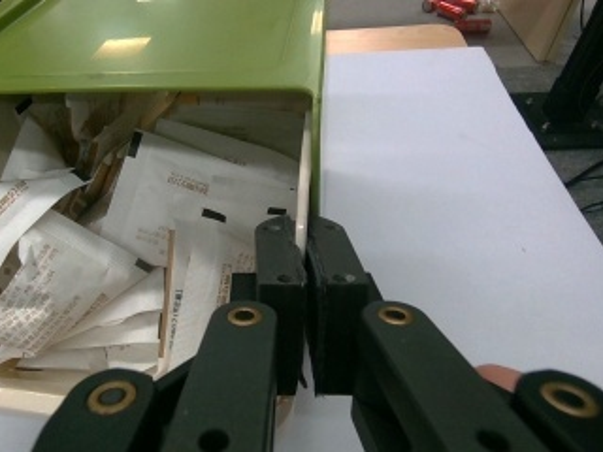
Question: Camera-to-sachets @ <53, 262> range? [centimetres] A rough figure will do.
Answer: 12

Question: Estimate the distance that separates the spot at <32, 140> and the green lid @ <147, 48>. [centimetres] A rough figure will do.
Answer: 8

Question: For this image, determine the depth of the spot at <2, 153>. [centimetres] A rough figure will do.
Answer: 16

